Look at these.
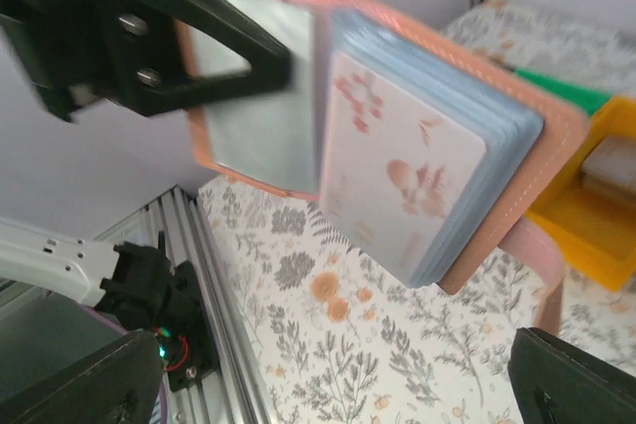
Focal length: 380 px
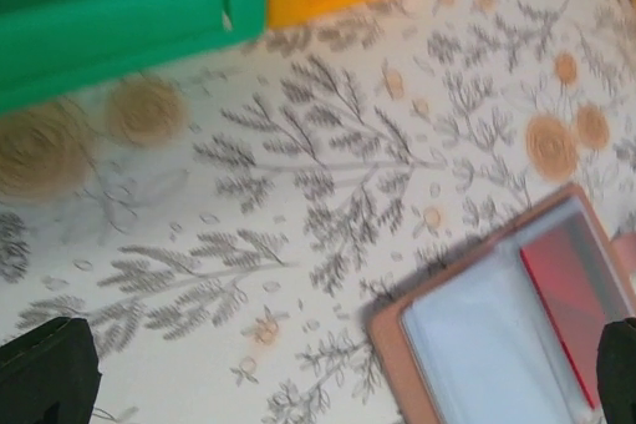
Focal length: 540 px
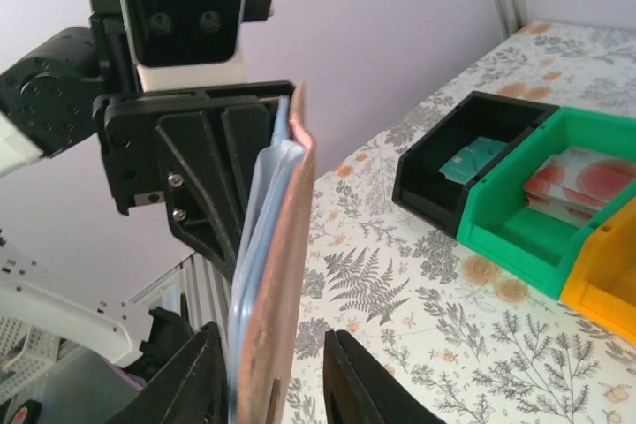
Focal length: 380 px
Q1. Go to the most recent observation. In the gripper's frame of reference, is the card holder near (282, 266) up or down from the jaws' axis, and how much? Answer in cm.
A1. 2.2 up

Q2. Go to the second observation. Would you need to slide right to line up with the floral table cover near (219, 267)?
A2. No

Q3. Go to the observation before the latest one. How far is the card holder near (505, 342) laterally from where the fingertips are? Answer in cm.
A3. 7.4 to the right

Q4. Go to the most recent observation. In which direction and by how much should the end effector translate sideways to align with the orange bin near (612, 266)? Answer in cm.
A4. 29.8 to the right

